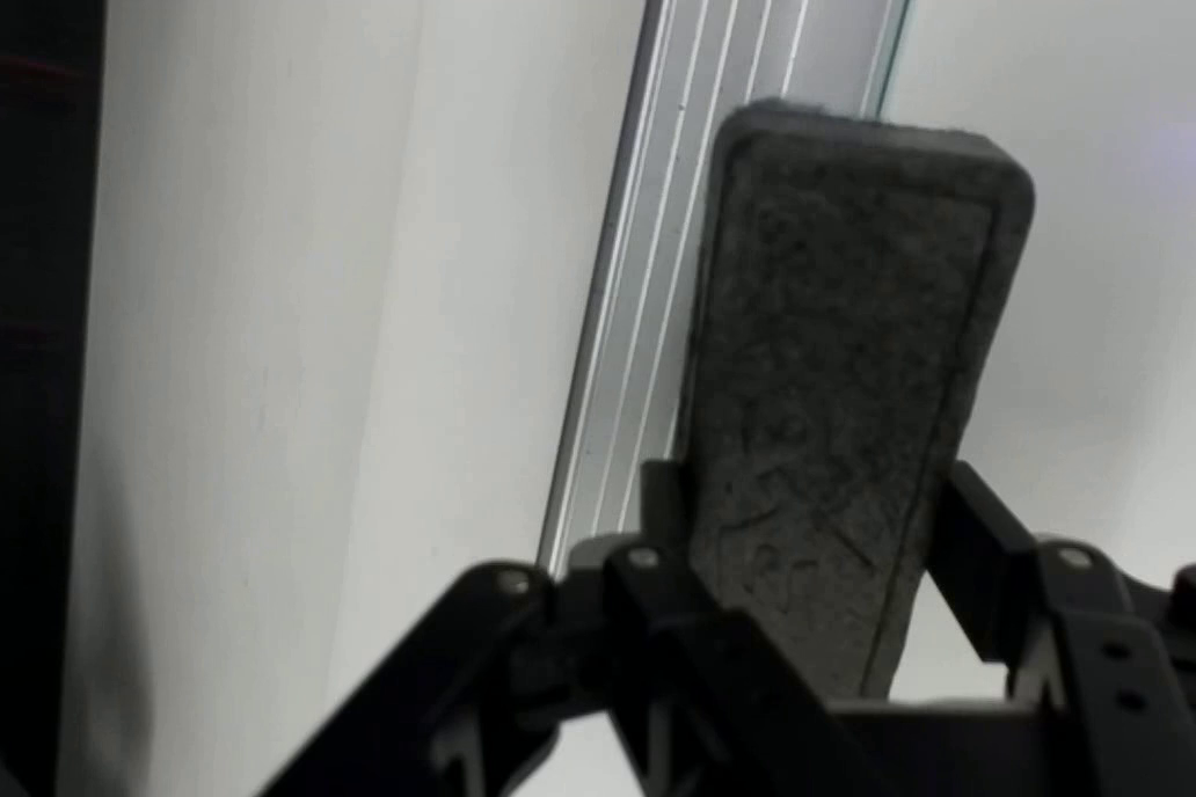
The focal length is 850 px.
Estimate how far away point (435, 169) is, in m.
0.421
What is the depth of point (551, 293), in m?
0.359
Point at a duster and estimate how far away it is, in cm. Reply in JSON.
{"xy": [837, 313], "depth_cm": 15.4}
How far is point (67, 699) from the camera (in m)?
1.133
